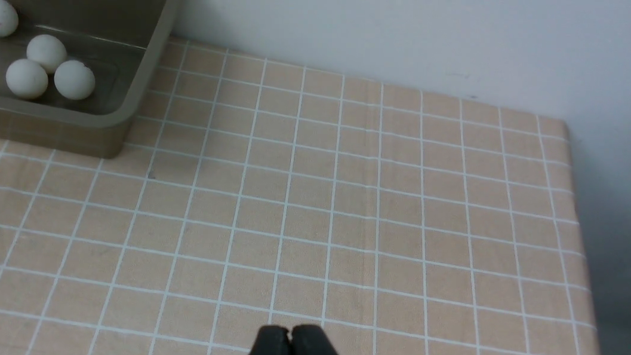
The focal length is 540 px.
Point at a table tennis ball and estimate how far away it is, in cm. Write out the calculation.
Pixel: (73, 78)
Edge pixels: (63, 95), (85, 66)
Apparent size = √((85 - 63)² + (95 - 66)²) = 36 px
Real size ≈ 3.8 cm
Distance from the camera = focal length · real size / apparent size = 540 · 3.8 / 36 = 57.0 cm
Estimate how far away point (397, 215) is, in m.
0.557
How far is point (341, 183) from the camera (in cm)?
57.0
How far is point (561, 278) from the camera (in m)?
0.543
